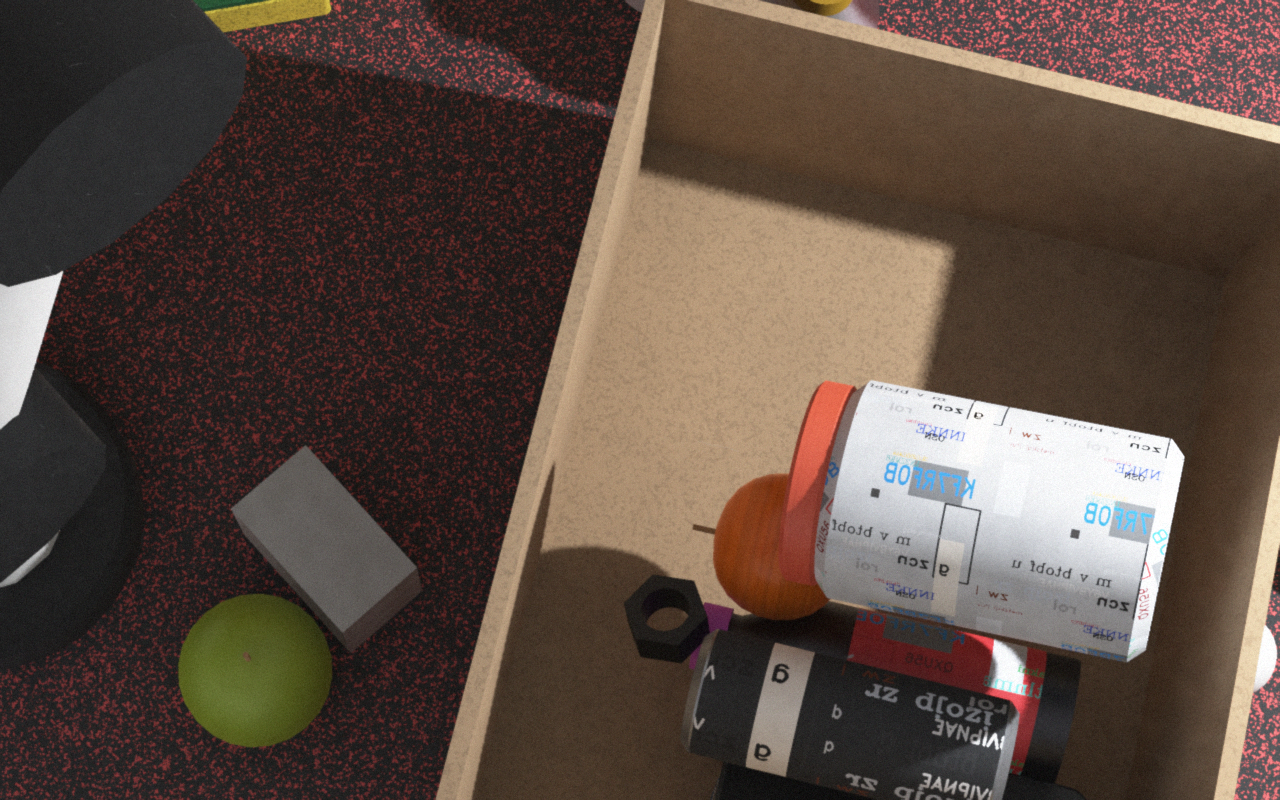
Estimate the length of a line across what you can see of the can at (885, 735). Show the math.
Physical span ~ 13.3 cm
Endpoints: (690, 688), (1009, 765)
Span in the image = sqrt((1009 - 690)**2 + (765 - 688)**2) = 328 px
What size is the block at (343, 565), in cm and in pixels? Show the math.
Physical span ~ 8.5 cm
Endpoints: (266, 479), (390, 618)
Span in the image = sqrt((390 - 266)**2 + (618 - 479)**2) = 186 px
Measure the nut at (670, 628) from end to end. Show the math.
Physical span ~ 4.0 cm
Endpoints: (652, 575), (682, 662)
Span in the image = sqrt((682 - 652)**2 + (662 - 575)**2) = 92 px
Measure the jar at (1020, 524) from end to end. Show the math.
Physical span ~ 14.6 cm
Endpoints: (788, 478), (1164, 553)
Span in the image = sqrt((1164 - 788)**2 + (553 - 478)**2) = 383 px
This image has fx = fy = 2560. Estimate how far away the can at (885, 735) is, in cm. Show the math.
Depth = focal length * physical span / span in the image = 2560 * 13.3 / 328 = 103.8 cm
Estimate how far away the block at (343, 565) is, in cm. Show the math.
Depth = focal length * physical span / span in the image = 2560 * 8.5 / 186 = 117.0 cm
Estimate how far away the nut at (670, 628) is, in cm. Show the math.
Depth = focal length * physical span / span in the image = 2560 * 4.0 / 92 = 111.3 cm
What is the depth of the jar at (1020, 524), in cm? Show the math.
Depth = focal length * physical span / span in the image = 2560 * 14.6 / 383 = 97.6 cm
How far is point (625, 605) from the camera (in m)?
1.103
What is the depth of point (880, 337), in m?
1.211
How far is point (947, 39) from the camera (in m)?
1.256
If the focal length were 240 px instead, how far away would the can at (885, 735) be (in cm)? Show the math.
Depth = focal length * physical span / span in the image = 240 * 13.3 / 328 = 9.7 cm
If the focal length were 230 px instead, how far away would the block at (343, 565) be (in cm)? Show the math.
Depth = focal length * physical span / span in the image = 230 * 8.5 / 186 = 10.5 cm
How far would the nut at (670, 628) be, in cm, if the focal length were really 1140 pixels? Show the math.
Depth = focal length * physical span / span in the image = 1140 * 4.0 / 92 = 49.6 cm
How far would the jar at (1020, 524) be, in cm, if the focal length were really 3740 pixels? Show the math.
Depth = focal length * physical span / span in the image = 3740 * 14.6 / 383 = 142.6 cm
